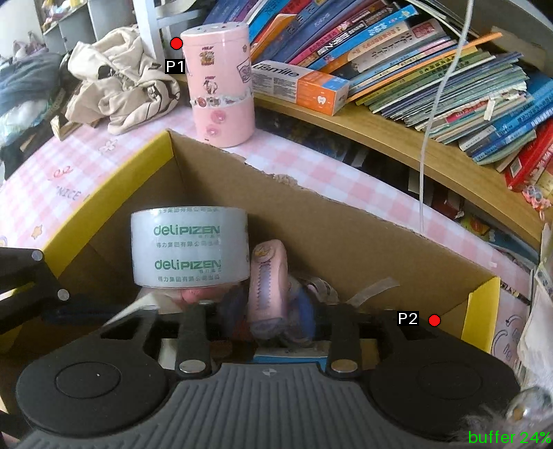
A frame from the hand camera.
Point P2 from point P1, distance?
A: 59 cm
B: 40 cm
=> A
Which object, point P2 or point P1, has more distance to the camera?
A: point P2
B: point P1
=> B
